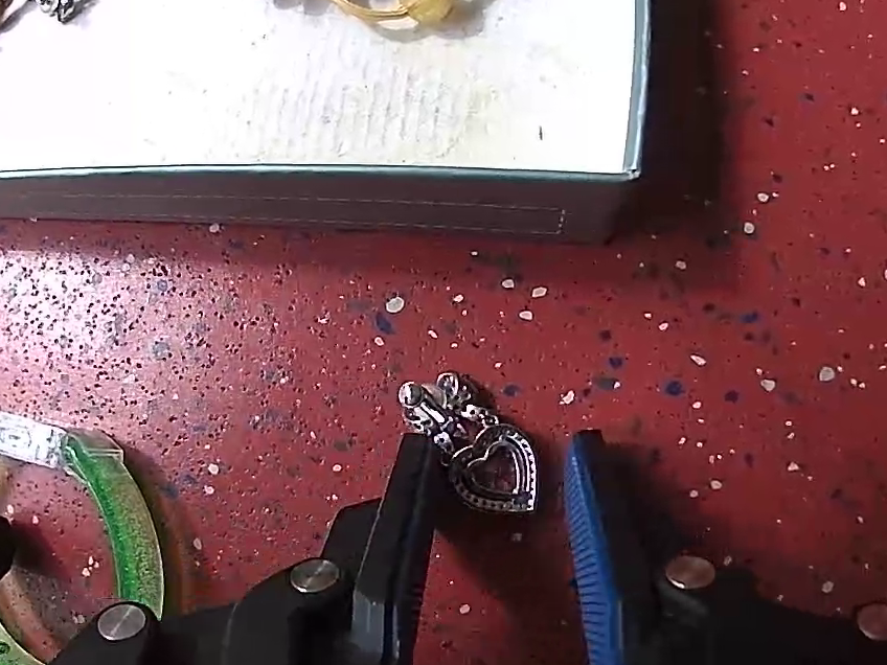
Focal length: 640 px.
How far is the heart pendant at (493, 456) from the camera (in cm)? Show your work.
Real span ≈ 1.8 cm
Endpoints: (493, 425), (493, 511)
Apparent span = 511 - 425 = 86 px
Depth = focal length * real span / apparent span = 640 * 1.8 / 86 = 13.4 cm
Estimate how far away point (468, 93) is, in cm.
14.9
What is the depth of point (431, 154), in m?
0.145
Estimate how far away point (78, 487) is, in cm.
12.8
